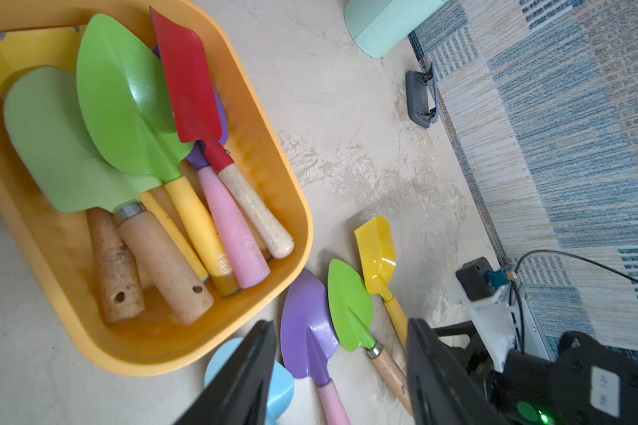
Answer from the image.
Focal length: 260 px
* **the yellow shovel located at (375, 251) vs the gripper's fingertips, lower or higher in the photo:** Higher
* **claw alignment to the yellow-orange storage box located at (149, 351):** 122mm left / 77mm down
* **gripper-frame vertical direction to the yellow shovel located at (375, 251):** Down
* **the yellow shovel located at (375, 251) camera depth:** 336mm
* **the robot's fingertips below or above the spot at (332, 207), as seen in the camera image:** Below
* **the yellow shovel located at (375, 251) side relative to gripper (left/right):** Right
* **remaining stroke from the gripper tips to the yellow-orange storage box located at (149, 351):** 42mm
